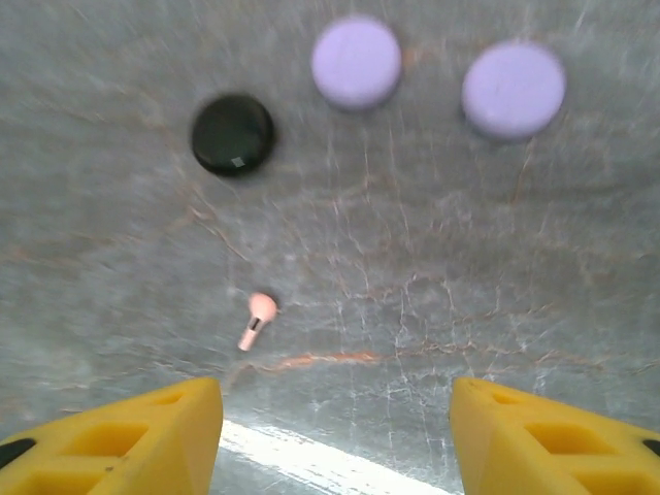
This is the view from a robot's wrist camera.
The real-world width of the black round case is close to 47mm.
The picture puts the black round case at a depth of 220mm.
